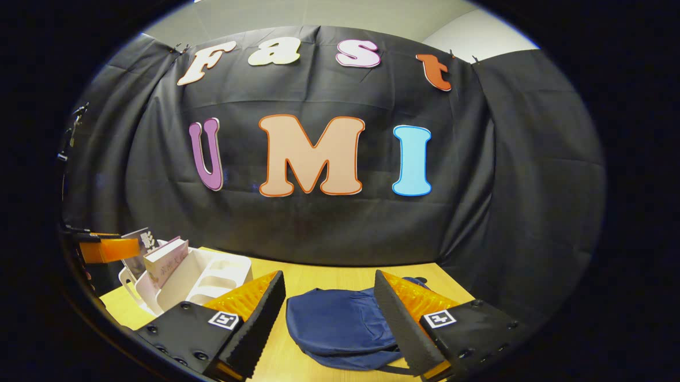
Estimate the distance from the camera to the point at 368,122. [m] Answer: 0.614 metres
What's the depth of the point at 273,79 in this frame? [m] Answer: 0.544 metres
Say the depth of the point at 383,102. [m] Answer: 0.608 metres
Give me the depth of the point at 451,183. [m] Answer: 0.688 metres
